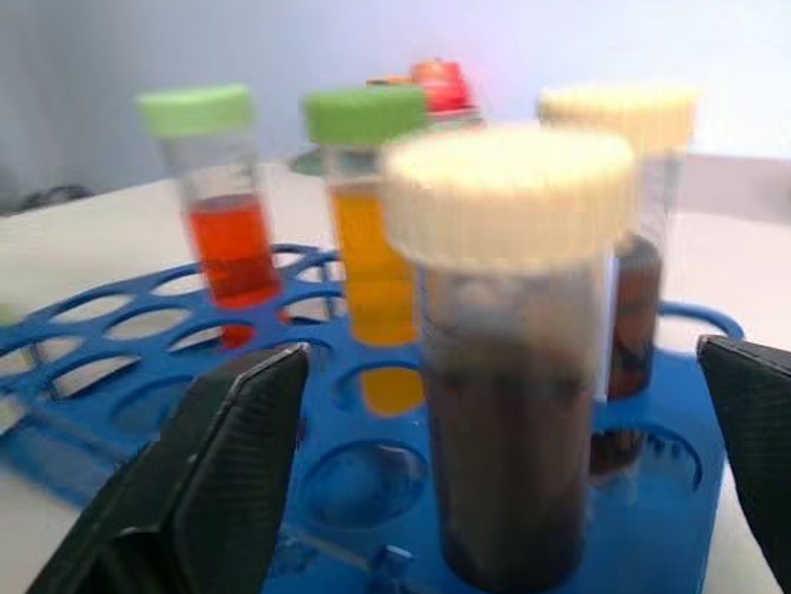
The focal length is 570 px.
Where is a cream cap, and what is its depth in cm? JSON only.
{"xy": [509, 198], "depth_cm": 6.6}
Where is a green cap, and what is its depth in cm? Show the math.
Position in the image: (374, 115)
Endpoints: (306, 120), (424, 111)
Size in pixels = sqrt((424 - 306)^2 + (120 - 111)^2) = 118 px
Physical size ≈ 3.3 cm
Depth = focal length * physical size / size in pixels = 570 * 3.3 / 118 = 15.9 cm
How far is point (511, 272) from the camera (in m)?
0.071
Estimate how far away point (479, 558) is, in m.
0.097
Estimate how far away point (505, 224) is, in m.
0.067
